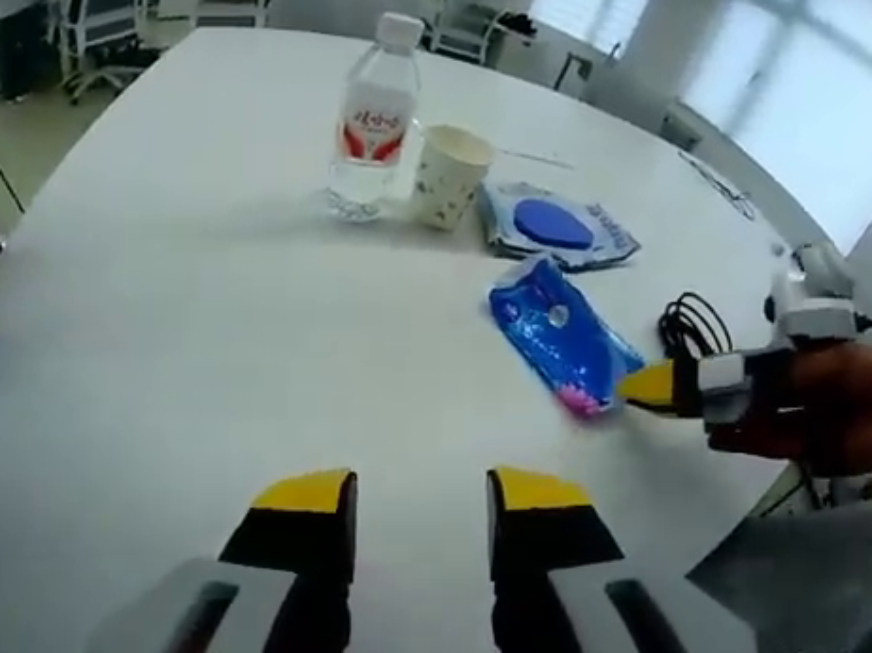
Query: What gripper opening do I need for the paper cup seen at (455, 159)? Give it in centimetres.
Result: Somewhere near 5.3 cm.
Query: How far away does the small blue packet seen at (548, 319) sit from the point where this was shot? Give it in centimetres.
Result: I'd estimate 30.6 cm.
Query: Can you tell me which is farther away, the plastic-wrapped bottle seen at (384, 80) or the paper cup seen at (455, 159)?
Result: It's the paper cup.
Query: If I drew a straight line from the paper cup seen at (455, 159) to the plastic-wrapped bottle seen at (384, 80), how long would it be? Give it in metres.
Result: Roughly 0.087 m.
